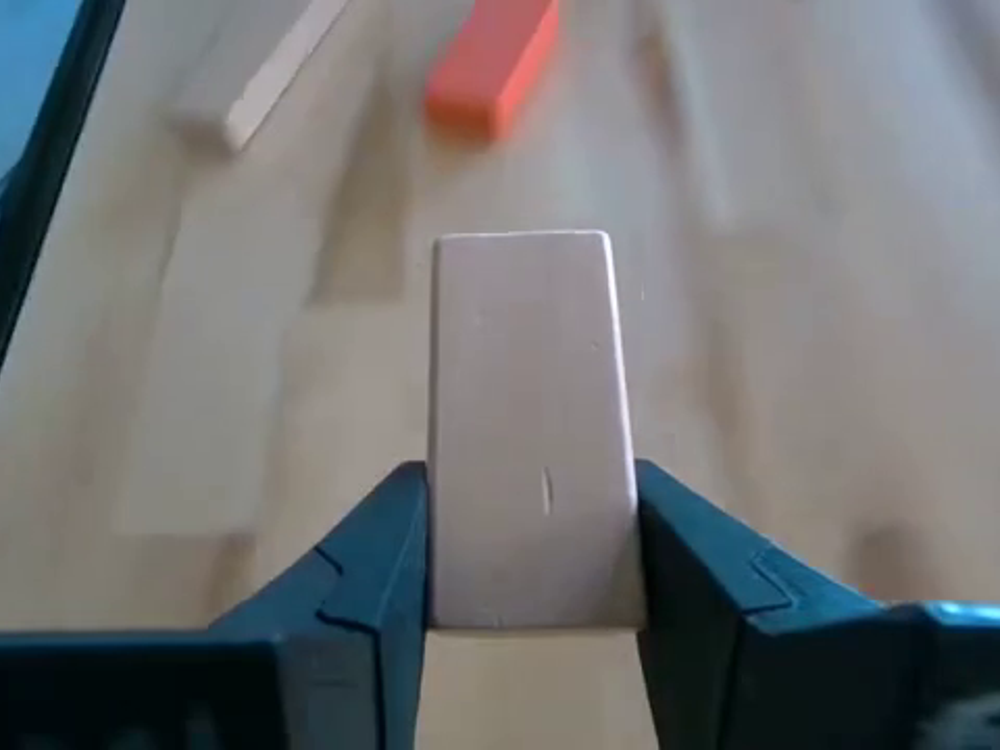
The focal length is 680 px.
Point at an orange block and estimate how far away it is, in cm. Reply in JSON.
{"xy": [490, 65], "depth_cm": 22.7}
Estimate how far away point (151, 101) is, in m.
0.265
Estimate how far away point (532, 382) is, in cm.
9.9
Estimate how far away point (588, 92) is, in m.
0.234
